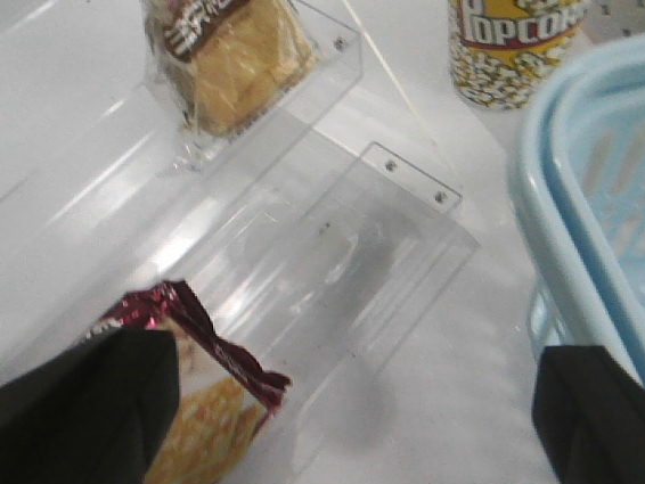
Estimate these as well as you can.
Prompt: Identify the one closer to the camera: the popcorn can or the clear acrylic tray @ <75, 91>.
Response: That's the popcorn can.

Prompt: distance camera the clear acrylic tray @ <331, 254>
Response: 40.3 cm.

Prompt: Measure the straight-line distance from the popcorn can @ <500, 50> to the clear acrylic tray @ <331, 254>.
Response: Straight line: 18.7 cm.

